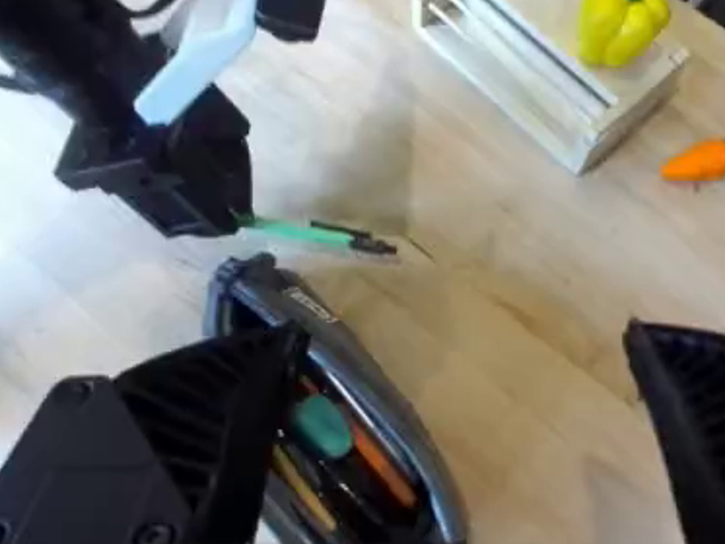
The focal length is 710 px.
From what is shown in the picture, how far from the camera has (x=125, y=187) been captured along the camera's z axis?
0.399 m

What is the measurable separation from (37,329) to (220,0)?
1.000ft

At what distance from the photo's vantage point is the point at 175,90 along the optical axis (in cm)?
36.2

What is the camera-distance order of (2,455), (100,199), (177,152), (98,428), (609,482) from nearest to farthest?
1. (98,428)
2. (177,152)
3. (609,482)
4. (2,455)
5. (100,199)

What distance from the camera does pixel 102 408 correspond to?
0.145 meters

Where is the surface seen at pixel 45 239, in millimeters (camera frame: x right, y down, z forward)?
(-228, -23, 556)

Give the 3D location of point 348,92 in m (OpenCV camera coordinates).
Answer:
(-0.010, -0.145, 0.583)

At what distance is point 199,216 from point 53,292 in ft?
0.571

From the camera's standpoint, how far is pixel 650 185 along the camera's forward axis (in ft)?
1.742

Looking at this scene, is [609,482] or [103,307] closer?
[609,482]

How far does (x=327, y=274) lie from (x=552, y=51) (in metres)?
0.235

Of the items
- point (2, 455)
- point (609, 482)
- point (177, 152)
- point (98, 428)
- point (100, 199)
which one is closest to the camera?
point (98, 428)

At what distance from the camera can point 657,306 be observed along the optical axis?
494mm

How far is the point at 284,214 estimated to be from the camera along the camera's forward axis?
0.547 m

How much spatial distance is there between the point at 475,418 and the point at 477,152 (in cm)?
20.9

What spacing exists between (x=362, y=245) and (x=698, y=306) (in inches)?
9.80

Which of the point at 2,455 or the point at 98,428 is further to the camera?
the point at 2,455

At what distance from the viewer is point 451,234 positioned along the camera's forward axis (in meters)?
0.529

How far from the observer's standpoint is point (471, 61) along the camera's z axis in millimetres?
570

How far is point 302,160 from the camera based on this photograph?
22.17 inches

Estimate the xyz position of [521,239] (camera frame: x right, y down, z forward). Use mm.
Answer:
(119, -24, 523)

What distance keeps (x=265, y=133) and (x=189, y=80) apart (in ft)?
0.726
